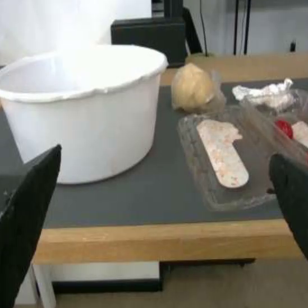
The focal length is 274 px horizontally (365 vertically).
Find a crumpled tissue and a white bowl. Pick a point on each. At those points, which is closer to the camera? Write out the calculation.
Crumpled tissue: pixel (267, 93), depth ≈ 48.2 cm
White bowl: pixel (81, 108), depth ≈ 28.1 cm
Depths: 28.1 < 48.2
Answer: white bowl
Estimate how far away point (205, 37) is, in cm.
292.8
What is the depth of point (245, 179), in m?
0.315
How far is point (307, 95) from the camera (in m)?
0.411
